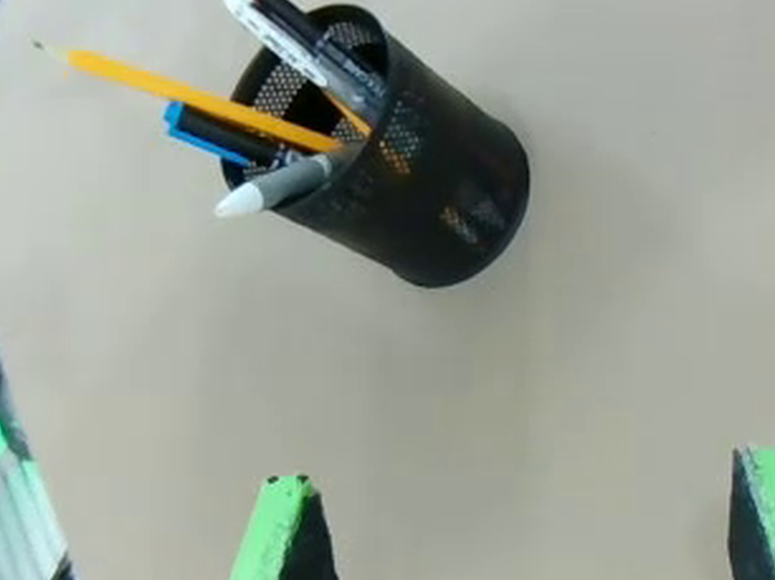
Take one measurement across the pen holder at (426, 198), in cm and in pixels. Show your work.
Real span: about 12.3 cm
Edges: (256, 58), (496, 254)
Span in the image = sqrt((496 - 256)^2 + (254 - 58)^2) = 310 px
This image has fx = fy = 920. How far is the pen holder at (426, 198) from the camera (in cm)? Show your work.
Depth = focal length * real span / span in the image = 920 * 12.3 / 310 = 36.5 cm
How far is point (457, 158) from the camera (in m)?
0.335
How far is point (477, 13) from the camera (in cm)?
41.9
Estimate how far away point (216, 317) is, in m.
0.451
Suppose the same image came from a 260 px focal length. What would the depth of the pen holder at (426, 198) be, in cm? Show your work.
Depth = focal length * real span / span in the image = 260 * 12.3 / 310 = 10.3 cm
